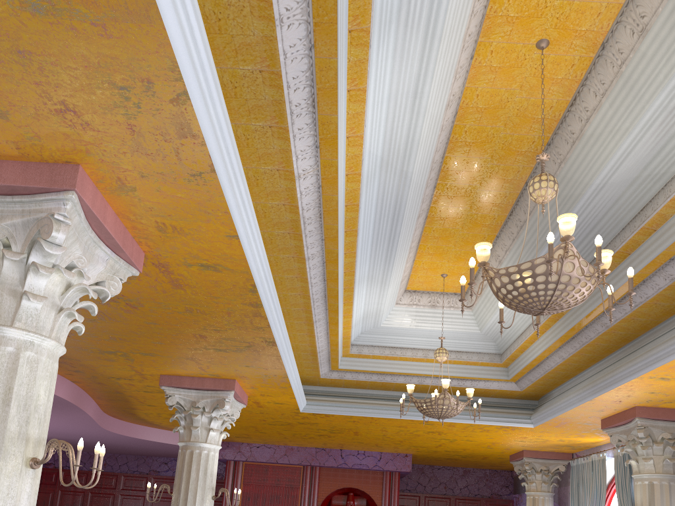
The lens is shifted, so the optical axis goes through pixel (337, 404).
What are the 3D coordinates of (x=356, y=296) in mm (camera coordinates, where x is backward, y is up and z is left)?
(-7326, 1409, -252)

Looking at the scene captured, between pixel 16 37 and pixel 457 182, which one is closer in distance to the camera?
pixel 16 37

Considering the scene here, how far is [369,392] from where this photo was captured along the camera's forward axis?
1018 cm

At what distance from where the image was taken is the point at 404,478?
54.1 ft

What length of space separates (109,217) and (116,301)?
1.74 meters

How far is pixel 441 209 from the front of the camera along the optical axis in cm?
633

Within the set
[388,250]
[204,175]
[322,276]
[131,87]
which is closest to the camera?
[131,87]

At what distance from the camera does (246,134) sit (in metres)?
3.59

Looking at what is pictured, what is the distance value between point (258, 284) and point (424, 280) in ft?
13.7

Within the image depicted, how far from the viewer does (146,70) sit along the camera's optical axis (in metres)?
2.39

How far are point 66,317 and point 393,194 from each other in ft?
10.4

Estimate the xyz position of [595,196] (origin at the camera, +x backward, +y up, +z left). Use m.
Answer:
(-5.08, 1.87, -2.32)

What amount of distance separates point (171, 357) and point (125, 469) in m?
10.9

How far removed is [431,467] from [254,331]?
1173 cm

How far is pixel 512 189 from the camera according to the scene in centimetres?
588

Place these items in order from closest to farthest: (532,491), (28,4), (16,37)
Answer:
(28,4)
(16,37)
(532,491)

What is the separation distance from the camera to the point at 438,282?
8.24 meters

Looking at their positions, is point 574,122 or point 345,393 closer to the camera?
point 574,122

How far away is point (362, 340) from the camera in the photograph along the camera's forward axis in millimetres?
9144

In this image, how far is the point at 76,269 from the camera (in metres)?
3.45

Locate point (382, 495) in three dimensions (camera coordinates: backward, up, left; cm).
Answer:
(-1446, -232, -116)

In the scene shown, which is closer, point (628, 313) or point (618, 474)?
point (628, 313)

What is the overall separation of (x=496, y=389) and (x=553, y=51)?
5.92 meters
